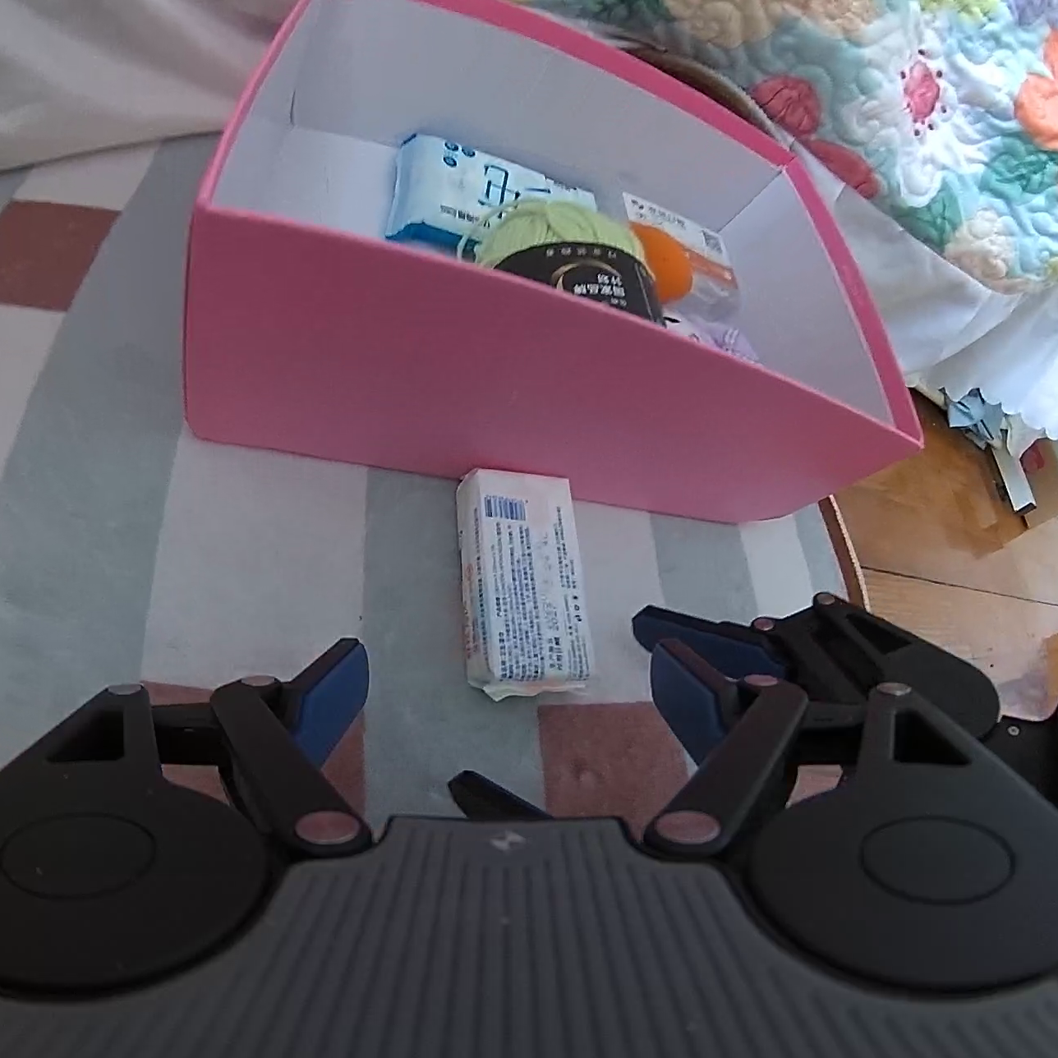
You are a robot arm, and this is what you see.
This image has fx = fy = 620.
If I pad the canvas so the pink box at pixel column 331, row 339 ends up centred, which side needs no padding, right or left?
right
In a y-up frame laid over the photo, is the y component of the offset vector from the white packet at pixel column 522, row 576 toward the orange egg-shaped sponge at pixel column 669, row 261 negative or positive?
positive
